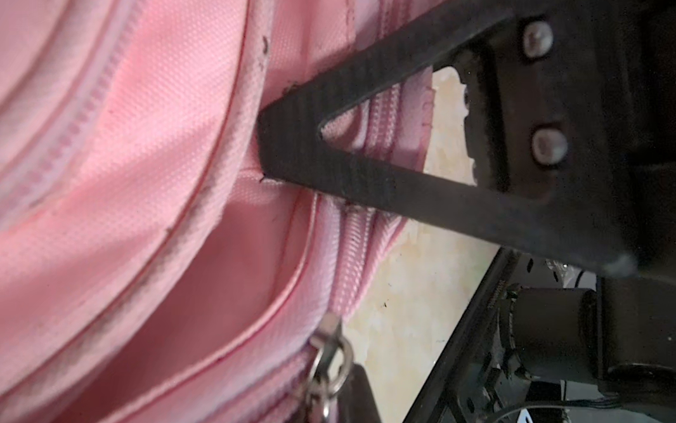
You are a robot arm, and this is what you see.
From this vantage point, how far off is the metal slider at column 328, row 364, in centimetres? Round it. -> 9
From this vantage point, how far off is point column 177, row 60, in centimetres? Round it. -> 7
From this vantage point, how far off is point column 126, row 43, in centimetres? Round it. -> 6
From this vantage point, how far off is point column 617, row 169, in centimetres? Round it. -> 9
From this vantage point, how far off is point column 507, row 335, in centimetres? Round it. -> 36
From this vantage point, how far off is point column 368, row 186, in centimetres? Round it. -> 9
